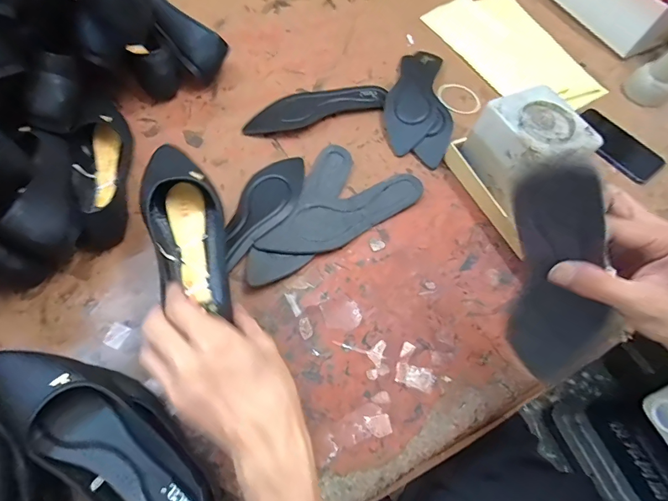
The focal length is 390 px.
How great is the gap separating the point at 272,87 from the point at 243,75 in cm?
5.7

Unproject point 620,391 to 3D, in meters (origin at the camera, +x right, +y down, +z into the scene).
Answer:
(0.619, 0.307, 0.913)

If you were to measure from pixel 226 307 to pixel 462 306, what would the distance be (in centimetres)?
30.3

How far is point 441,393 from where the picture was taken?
46.1 centimetres

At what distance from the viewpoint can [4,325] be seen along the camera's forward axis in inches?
17.19

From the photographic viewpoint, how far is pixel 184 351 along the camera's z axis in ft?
0.904

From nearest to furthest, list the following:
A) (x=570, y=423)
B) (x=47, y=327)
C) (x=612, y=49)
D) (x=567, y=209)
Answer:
(x=567, y=209) → (x=47, y=327) → (x=612, y=49) → (x=570, y=423)

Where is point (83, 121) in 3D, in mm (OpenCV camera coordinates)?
(-351, -181, 526)

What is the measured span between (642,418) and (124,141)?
113.5cm

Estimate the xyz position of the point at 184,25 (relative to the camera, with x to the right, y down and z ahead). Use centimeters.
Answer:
(-23.0, -34.5, 58.9)

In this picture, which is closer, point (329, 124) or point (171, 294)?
point (171, 294)

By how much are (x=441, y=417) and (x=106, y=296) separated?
42.1cm

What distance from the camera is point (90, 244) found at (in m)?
0.484

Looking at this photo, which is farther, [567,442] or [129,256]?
[567,442]

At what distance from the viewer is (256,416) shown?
0.272 meters

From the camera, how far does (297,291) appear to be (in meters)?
0.498

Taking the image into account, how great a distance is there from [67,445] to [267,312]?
0.776 ft

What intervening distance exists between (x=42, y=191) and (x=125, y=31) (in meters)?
0.233

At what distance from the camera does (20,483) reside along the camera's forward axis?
323 millimetres

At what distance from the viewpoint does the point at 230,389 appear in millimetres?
268

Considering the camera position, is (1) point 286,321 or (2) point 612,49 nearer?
(1) point 286,321

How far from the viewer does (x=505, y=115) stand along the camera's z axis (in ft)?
1.706

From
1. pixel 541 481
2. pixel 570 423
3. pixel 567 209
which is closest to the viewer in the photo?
pixel 567 209
